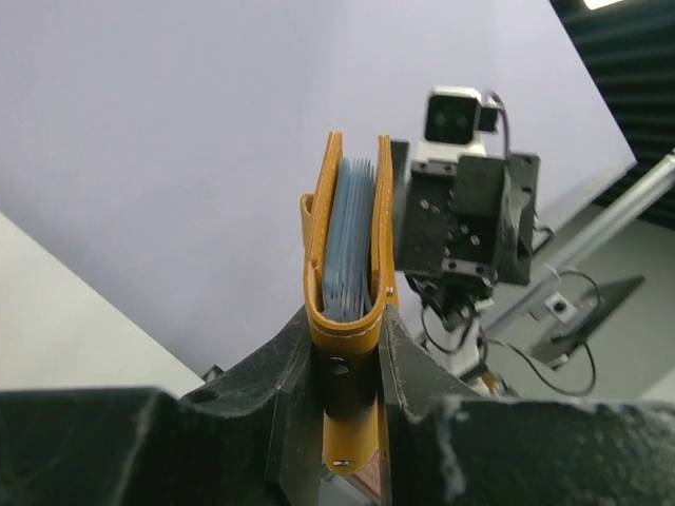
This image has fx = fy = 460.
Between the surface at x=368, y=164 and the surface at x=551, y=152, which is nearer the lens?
surface at x=368, y=164
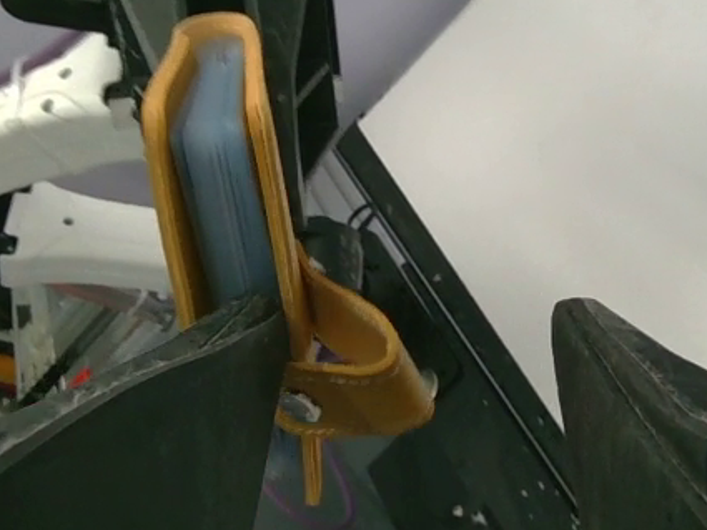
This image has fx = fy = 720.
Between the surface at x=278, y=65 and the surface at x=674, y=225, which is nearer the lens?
surface at x=278, y=65
